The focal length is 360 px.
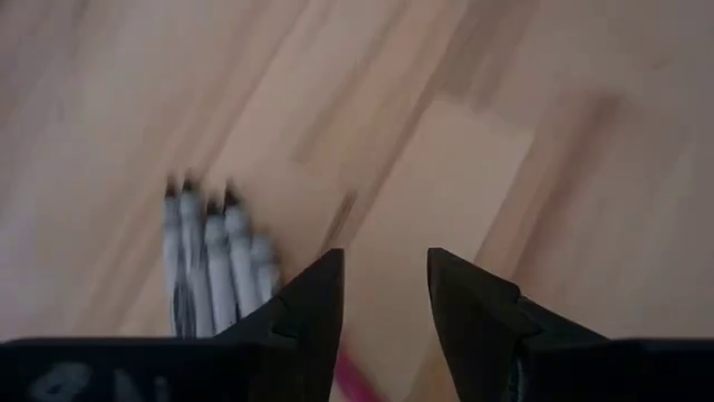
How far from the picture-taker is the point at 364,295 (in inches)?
5.34

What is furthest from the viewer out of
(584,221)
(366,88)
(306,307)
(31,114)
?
(31,114)

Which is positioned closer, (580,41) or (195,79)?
(580,41)

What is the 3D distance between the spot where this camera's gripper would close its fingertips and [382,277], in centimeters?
2.8

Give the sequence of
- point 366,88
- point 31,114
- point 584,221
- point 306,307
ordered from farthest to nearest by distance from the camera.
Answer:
point 31,114, point 366,88, point 584,221, point 306,307

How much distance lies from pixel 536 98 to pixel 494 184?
38 millimetres

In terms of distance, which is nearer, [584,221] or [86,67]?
[584,221]

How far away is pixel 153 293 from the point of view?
148mm

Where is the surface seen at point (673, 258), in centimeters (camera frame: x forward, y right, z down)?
(12.2, 10.8, 1.9)

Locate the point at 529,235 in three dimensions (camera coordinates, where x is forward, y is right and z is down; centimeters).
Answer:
(13.1, 6.2, 1.1)

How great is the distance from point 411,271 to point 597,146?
0.083 meters

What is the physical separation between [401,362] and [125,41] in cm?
19.1

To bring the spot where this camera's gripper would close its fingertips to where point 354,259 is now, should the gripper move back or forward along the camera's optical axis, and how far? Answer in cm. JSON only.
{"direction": "forward", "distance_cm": 2.9}

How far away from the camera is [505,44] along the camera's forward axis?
14.4 centimetres

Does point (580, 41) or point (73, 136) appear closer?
point (580, 41)

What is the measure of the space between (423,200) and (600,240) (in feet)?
0.209

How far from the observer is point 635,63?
0.445 ft

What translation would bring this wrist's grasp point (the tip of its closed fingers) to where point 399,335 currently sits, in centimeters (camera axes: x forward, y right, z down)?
(2.2, 0.5, 2.9)

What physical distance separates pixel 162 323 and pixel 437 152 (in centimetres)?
13.0

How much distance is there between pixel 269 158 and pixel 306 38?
2.20 inches

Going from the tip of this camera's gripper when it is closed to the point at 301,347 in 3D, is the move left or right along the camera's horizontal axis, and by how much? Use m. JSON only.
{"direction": "left", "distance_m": 0.019}

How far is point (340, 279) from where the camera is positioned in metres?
0.090

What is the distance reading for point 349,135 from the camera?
0.147 metres

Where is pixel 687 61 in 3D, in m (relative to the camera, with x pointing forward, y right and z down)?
(0.133, 0.122, -0.053)

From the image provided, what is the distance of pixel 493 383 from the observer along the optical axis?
68 millimetres

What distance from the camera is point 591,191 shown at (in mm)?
130

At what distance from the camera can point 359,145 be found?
0.146 meters
